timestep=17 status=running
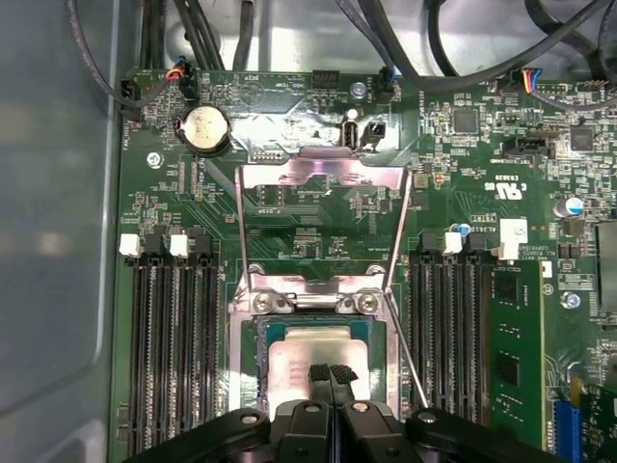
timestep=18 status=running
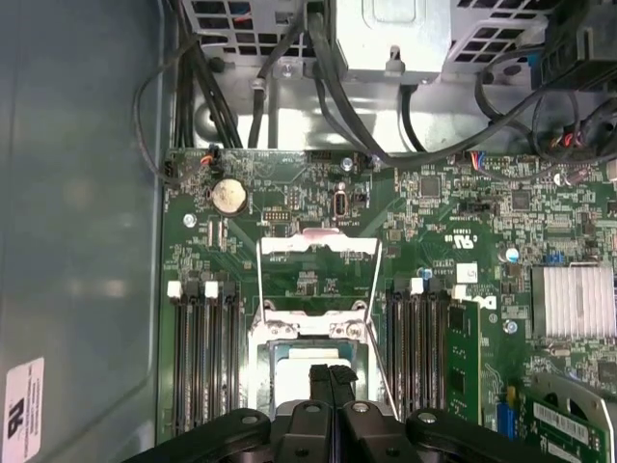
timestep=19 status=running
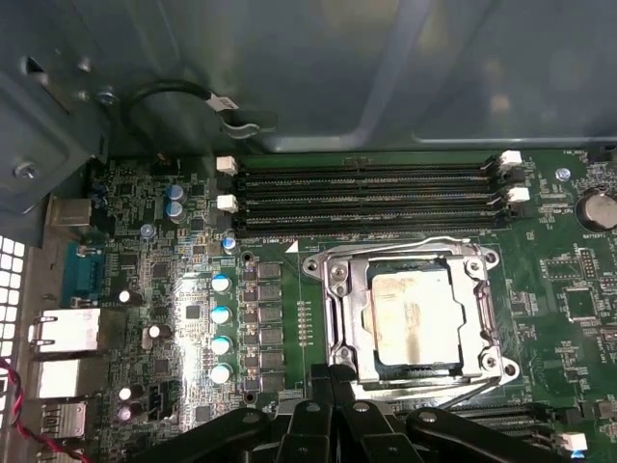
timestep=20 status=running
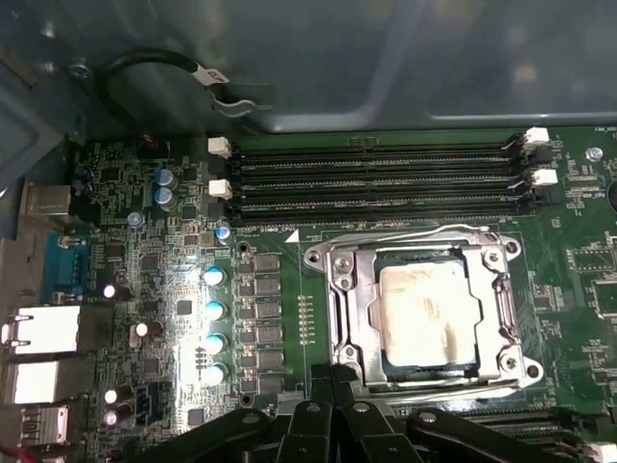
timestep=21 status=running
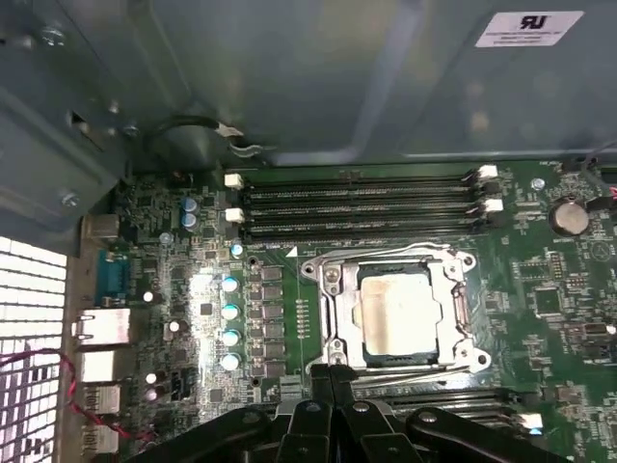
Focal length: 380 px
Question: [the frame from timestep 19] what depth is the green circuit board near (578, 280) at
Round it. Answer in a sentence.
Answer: The depth is 0.20 meters.

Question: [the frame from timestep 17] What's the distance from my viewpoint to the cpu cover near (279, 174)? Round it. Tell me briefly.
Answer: 0.18 meters from the camera.

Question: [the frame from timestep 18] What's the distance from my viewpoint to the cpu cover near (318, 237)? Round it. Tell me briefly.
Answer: Close to 0.23 meters.

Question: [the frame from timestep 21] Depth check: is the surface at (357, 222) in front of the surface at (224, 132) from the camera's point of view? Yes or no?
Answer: no

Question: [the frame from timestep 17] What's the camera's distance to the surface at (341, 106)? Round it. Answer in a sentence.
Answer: It's roughly 0.18 meters from the lens.

